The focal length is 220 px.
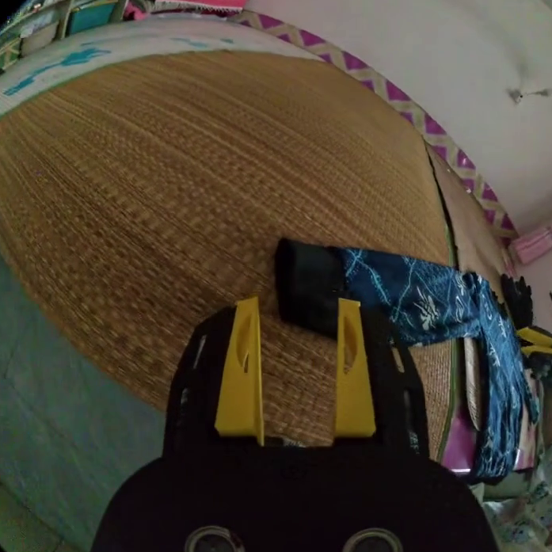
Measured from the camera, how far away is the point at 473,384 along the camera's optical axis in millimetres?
505

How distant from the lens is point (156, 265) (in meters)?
0.304

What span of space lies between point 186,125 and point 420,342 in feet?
2.493

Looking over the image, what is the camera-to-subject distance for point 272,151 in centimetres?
52.9

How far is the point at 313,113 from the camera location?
2.466ft

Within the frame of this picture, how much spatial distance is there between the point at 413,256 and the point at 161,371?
2.177 ft

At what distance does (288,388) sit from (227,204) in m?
0.330

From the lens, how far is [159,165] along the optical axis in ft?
1.263

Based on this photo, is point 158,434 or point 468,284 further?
point 468,284

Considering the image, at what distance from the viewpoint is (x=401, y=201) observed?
0.695 metres

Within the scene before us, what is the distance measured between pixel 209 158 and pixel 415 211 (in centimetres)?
69.9

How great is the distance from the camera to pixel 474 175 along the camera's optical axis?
1831mm

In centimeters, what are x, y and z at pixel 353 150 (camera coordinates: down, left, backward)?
(-46.9, -27.1, -72.5)

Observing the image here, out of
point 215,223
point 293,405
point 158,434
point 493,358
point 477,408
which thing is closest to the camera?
point 158,434

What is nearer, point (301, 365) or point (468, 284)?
point (301, 365)

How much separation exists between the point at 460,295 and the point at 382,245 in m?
0.420

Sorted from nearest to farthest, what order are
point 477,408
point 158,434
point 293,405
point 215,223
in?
point 158,434
point 293,405
point 215,223
point 477,408

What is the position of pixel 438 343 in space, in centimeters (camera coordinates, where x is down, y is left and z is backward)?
(16.6, -41.6, -45.7)

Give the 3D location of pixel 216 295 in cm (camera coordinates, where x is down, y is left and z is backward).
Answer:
(2.7, 8.8, -32.2)

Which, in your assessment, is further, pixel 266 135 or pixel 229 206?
pixel 266 135

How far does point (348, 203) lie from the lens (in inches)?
21.85

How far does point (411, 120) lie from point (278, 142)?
2.303 meters

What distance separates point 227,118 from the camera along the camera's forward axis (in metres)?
0.533
